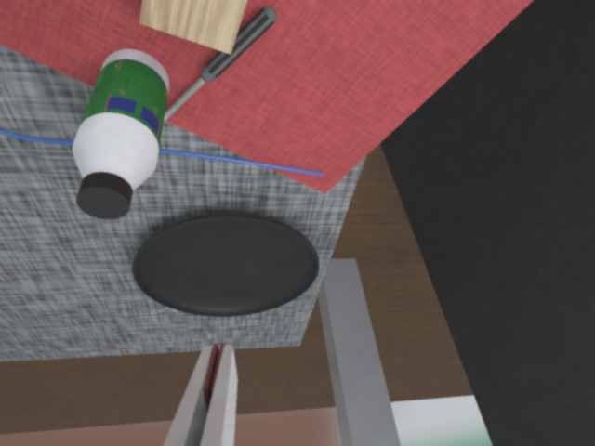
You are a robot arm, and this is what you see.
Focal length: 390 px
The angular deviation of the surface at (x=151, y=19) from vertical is 90°.
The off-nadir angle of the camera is 51°.
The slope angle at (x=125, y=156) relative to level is 65°.
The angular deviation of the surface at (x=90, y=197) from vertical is 90°.
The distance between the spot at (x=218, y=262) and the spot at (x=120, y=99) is 0.307 meters.
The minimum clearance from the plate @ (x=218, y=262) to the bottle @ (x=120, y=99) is 0.131 meters.
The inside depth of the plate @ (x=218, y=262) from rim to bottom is 0.021 meters.
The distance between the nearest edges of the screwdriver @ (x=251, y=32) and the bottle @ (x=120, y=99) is 0.005 meters.
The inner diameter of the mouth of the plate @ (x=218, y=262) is 0.239 meters.
